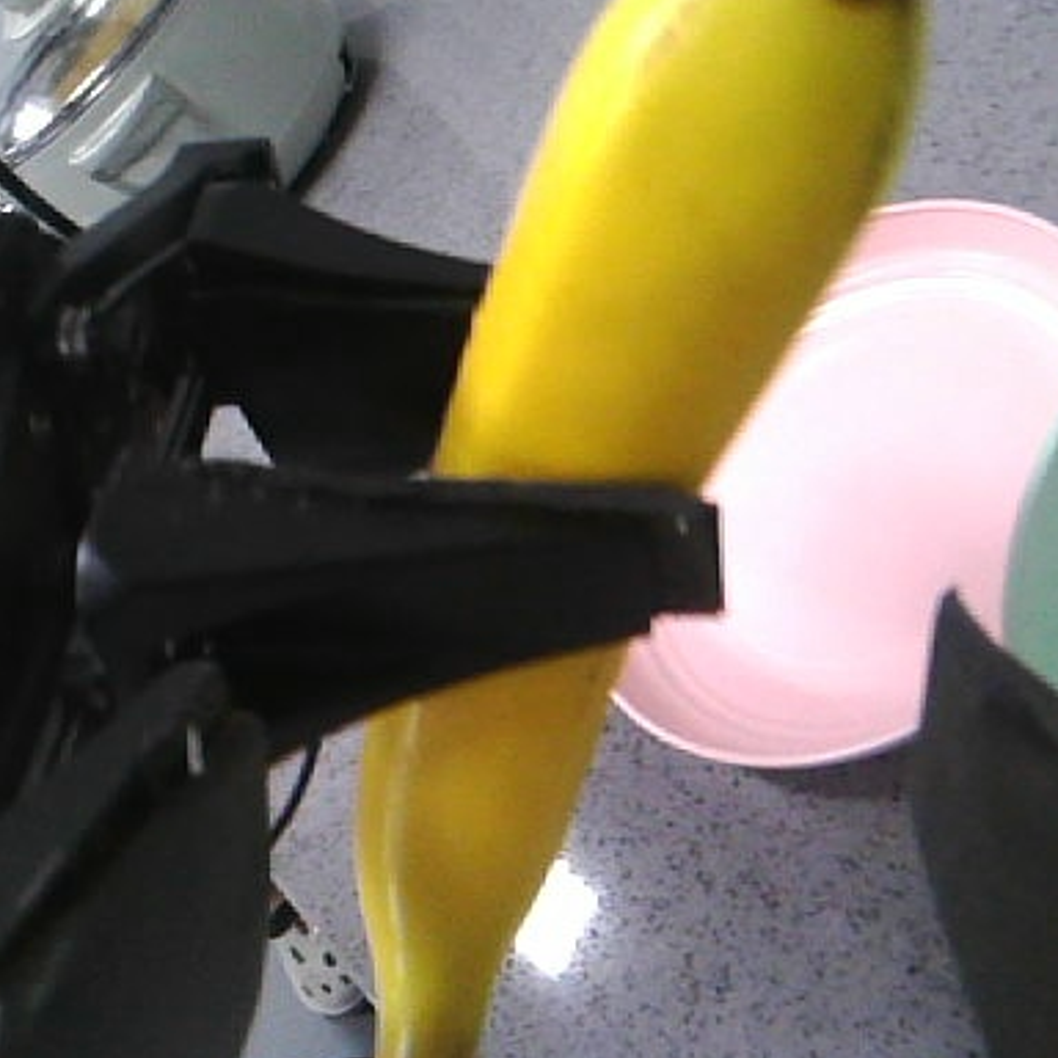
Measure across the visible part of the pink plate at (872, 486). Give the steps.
True size ≈ 18.9 cm
Edge pixels: (755, 764), (1018, 209)
Size in pixels = sqrt((1018 - 755)^2 + (764 - 209)^2) = 614 px
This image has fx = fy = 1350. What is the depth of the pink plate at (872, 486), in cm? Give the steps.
Distance = focal length * true size / size in pixels = 1350 * 18.9 / 614 = 41.6 cm
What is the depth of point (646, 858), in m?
0.407
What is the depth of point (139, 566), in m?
0.164
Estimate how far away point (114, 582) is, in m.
0.163
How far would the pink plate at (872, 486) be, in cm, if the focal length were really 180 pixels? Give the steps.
Distance = focal length * true size / size in pixels = 180 * 18.9 / 614 = 5.5 cm
